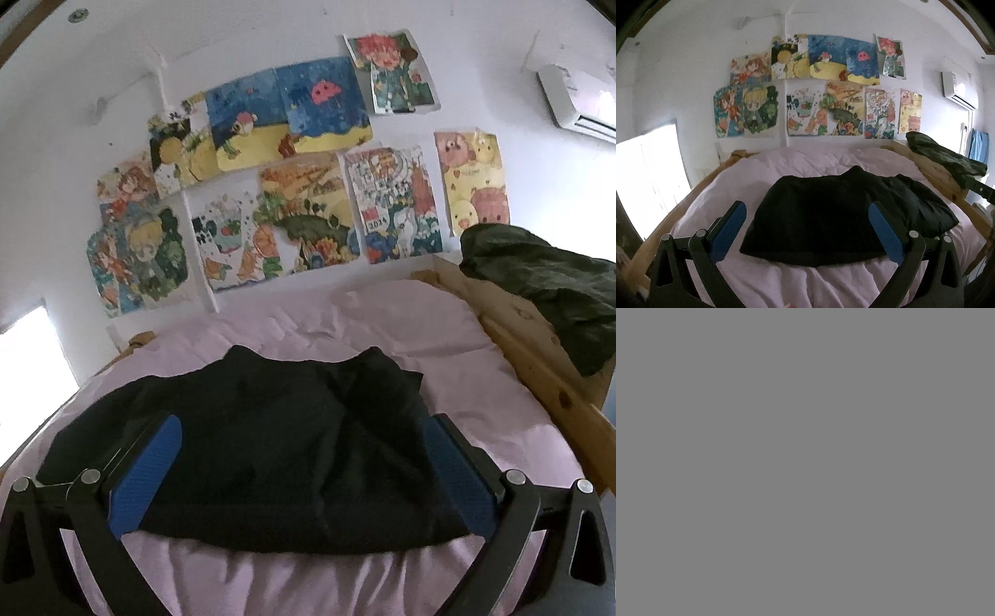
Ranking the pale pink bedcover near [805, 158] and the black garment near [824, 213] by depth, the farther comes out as the pale pink bedcover.
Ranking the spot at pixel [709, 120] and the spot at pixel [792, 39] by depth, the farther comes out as the spot at pixel [709, 120].
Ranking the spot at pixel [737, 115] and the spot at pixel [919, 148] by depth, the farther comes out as the spot at pixel [737, 115].
